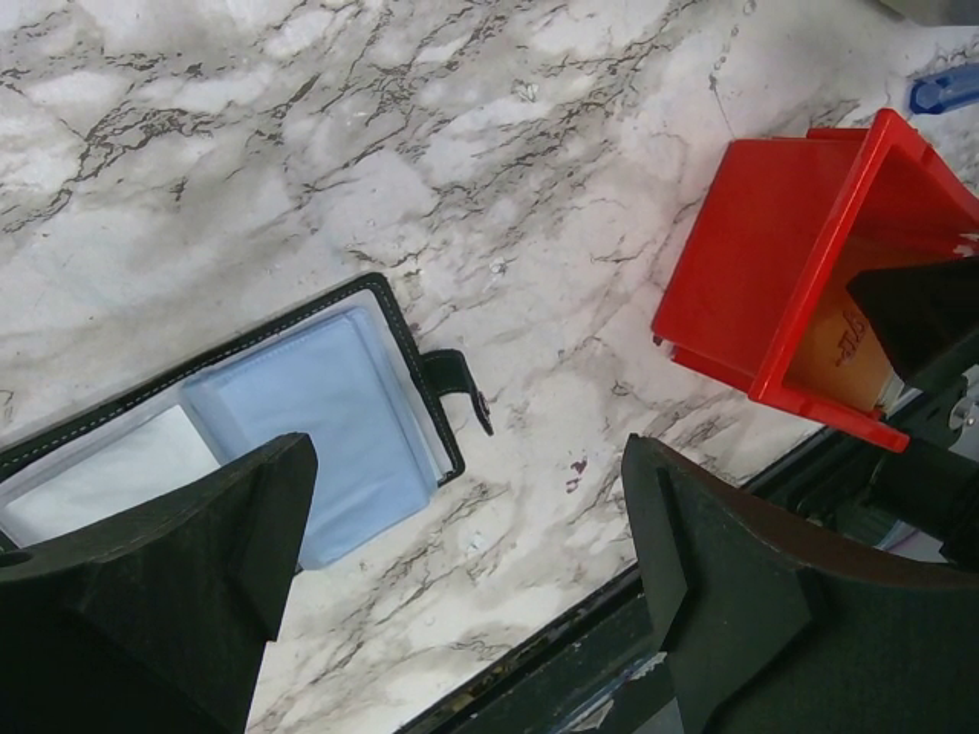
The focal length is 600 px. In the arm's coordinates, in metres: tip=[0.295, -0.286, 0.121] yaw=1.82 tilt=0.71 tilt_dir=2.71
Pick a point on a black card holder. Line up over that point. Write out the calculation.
Black card holder: at (439, 373)
Spot straight below the gripper: (358, 350)
Error right in the image ≈ 0.036 m
Error up in the image ≈ -0.017 m
Image right, in the arm's axes = (cos(yaw), sin(yaw)) = (cos(1.82), sin(1.82)) = (-0.247, 0.969)
Image up, in the arm's axes = (-sin(yaw), cos(yaw)) = (-0.969, -0.247)
Move = error right × image right + error up × image up = 0.036 × (-0.247, 0.969) + (-0.017) × (-0.969, -0.247) = (0.008, 0.039) m
New position = tip + move = (0.295, -0.286) + (0.008, 0.039) = (0.303, -0.247) m
Length of the move = √(0.008² + 0.039²) = 0.040 m
Lined up already (within 0.02 m)? 0.040 ≥ 0.02, so no
